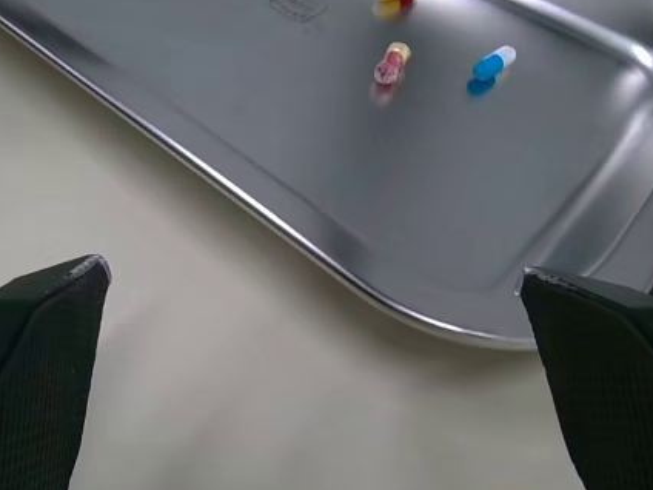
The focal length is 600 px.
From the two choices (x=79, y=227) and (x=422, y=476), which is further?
(x=79, y=227)

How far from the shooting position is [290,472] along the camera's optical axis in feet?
0.406

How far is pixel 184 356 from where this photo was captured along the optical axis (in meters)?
0.135

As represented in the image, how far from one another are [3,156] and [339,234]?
10.0cm

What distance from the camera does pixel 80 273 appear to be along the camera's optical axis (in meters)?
0.086

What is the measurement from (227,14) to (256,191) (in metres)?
0.122

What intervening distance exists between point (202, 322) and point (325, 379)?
1.25 inches

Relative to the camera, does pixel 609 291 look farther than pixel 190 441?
No

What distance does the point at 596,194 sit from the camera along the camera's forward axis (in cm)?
20.2

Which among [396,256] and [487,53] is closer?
[396,256]

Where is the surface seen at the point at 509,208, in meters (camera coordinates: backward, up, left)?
(-0.192, 0.011, -0.056)

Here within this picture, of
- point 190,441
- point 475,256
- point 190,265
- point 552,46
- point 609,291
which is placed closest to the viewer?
point 609,291

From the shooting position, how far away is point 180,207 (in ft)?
0.535

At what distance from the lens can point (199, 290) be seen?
0.147 meters

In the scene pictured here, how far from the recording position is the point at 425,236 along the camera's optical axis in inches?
6.96

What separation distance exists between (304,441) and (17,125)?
0.124 metres

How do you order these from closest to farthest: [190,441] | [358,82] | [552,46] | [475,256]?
[190,441] → [475,256] → [358,82] → [552,46]

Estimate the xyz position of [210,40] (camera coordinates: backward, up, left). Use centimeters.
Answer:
(-22.2, 7.6, 4.4)

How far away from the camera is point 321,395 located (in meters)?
0.136

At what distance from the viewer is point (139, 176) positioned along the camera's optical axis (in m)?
0.167

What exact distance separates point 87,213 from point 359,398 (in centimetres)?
8.5

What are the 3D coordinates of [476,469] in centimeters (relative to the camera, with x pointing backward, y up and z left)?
(-13.1, -4.7, -3.1)
